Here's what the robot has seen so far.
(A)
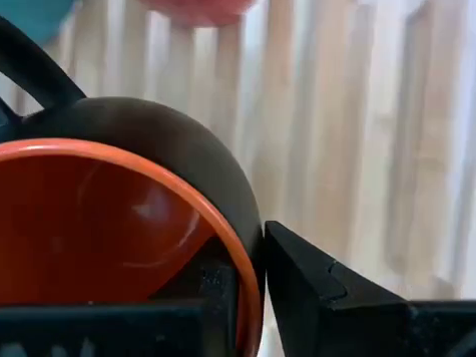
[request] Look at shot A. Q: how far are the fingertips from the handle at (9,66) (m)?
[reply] 0.088
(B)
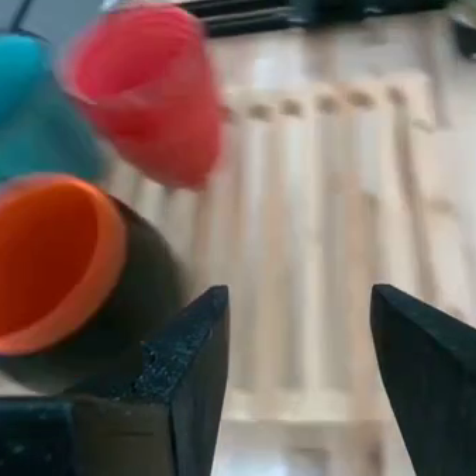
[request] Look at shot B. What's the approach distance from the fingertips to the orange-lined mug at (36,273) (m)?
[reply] 0.145
